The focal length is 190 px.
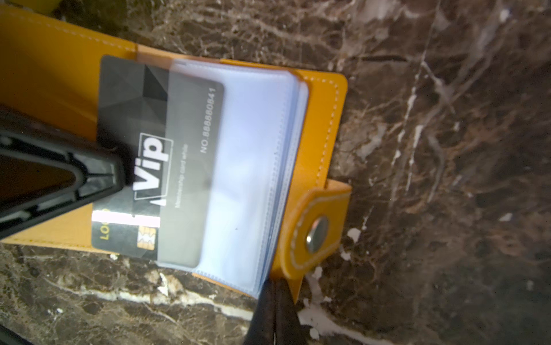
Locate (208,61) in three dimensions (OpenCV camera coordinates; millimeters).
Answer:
(-32, -54, 95)

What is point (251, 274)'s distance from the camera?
94 mm

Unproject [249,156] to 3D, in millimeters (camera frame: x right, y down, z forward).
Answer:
(-11, -10, 88)

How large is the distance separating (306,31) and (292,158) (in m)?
0.05

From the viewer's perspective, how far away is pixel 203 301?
112 mm

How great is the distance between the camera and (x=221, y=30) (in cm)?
9.2

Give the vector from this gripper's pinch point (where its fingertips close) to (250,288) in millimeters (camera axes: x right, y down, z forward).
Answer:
(-10, -1, 0)

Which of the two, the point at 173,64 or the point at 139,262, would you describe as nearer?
the point at 173,64

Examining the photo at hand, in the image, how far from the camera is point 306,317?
99 mm

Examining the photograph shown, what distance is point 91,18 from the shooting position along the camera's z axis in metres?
0.11

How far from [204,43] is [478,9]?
0.11 m

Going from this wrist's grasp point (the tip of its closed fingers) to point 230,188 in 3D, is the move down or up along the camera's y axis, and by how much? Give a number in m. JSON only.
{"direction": "up", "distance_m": 0.046}

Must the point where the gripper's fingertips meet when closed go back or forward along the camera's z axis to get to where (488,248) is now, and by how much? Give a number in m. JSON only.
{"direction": "back", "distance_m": 0.017}

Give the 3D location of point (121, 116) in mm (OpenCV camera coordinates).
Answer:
(-71, -27, 89)

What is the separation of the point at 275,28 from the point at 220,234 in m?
0.09

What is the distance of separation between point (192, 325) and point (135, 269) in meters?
0.05

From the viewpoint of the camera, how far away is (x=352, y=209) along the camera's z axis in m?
0.09

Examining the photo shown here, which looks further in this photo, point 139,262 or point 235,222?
point 139,262

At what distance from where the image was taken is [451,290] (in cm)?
8.2

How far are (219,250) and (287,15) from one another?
106 mm

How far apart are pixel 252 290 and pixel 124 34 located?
14.2cm

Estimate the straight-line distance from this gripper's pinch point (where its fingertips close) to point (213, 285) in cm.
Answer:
3.6

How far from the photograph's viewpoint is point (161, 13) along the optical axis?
9.8cm

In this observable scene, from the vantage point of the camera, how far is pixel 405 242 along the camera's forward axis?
0.08m
